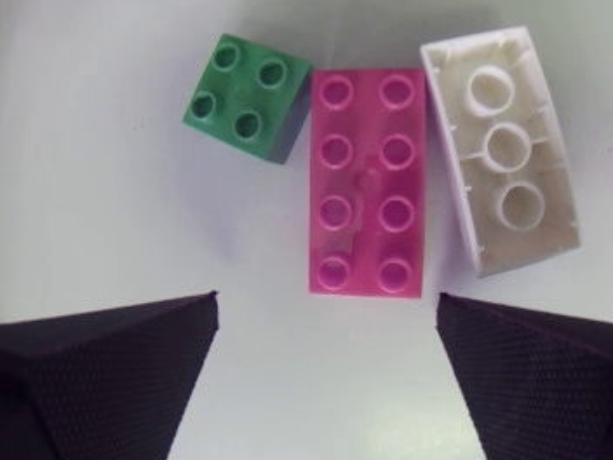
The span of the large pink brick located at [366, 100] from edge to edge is 0.030 metres.
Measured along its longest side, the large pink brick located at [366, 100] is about 0.060 metres.
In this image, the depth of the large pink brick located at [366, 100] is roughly 0.103 metres.
